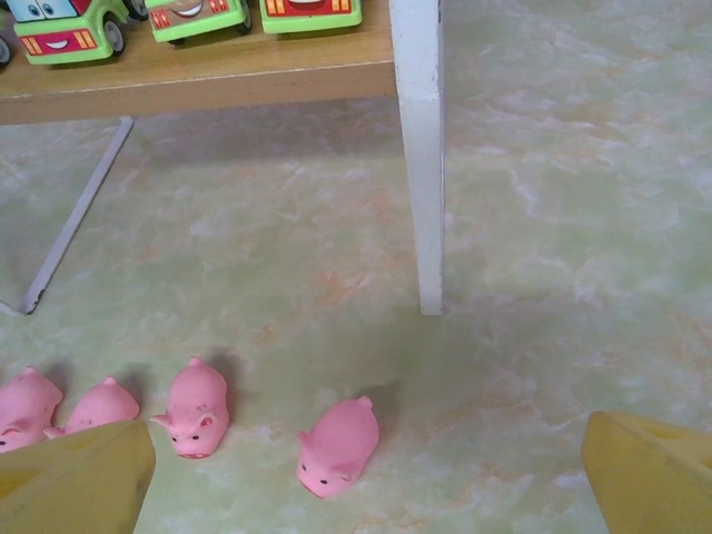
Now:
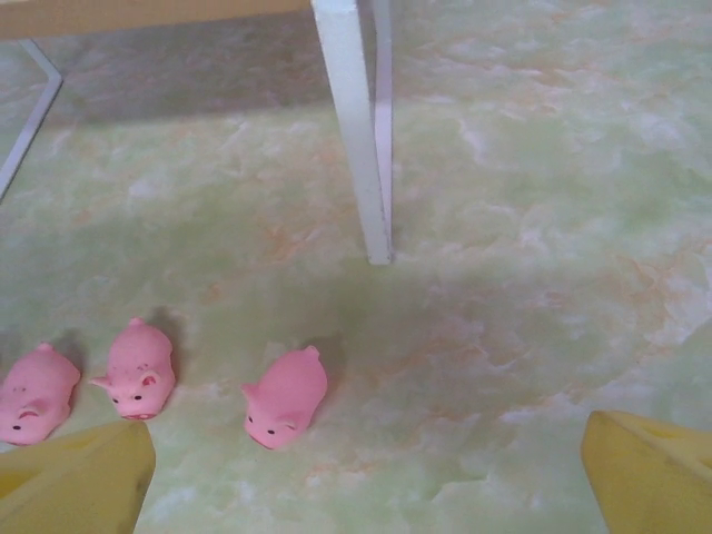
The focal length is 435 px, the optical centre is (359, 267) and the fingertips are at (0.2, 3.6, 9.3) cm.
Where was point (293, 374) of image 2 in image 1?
[346, 424]
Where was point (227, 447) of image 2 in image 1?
[277, 492]
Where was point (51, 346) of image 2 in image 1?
[116, 380]
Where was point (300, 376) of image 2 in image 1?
[353, 426]
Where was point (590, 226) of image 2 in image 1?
[647, 284]
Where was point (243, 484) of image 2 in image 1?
[292, 531]
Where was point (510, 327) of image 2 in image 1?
[564, 385]
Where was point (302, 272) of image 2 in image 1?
[354, 318]
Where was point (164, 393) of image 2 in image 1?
[218, 433]
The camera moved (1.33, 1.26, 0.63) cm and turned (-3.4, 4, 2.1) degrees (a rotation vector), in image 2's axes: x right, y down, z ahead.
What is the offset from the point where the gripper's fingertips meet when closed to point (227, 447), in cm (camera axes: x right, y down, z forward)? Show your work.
Same point in image 1: (277, 492)
Lens distortion: small
Without the rotation = (277, 492) rotated by (3.4, -4, -2.1) degrees = (256, 467)
Disparity in x = 256 - 227 = 29 px
Pixels from centre = 256 - 359 = -103 px
Depth = (focal length * move right - pixels from centre * move ahead) / disparity = (435 * 1.33 - (-103) * 0.63) / 29 = (578.55 - (-64.89)) / 29 = 643.44 / 29 = 22.2 cm
Right of the camera = (x - centre x) * depth / focal length = (227 - 359) * 22.2 / 435 = -6.7 cm
Down from the camera = (y - centre y) * depth / focal length = (447 - 267) * 22.2 / 435 = 9.2 cm
Offset = (right, down, depth) - fingertips = (-6.7, 9.2, 22.2) - (0.2, 3.6, 9.3) = (-6.9, 5.6, 12.9) cm
If I closed now, would that point be between the fingertips? no
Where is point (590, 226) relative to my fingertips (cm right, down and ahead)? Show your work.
Same point in image 1: (647, 284)
Lens distortion: small
Without the rotation = (647, 284) rotated by (3.4, -4, -2.1) degrees = (605, 248)
Disparity in y = 248 - 226 = 22 px
Pixels from centre = 248 - 267 = -19 px
Depth = (focal length * move down - pixels from centre * move ahead) / disparity = (435 * 1.26 - (-19) * 0.63) / 22 = (548.1 - (-11.97)) / 22 = 560.07 / 22 = 25.5 cm
Right of the camera: about 13.7 cm
Down from the camera: about -2.5 cm
Offset = (right, down, depth) - fingertips = (13.7, -2.5, 25.5) - (0.2, 3.6, 9.3) = (13.5, -6.1, 16.2) cm
If I closed now, would that point be between the fingertips? no
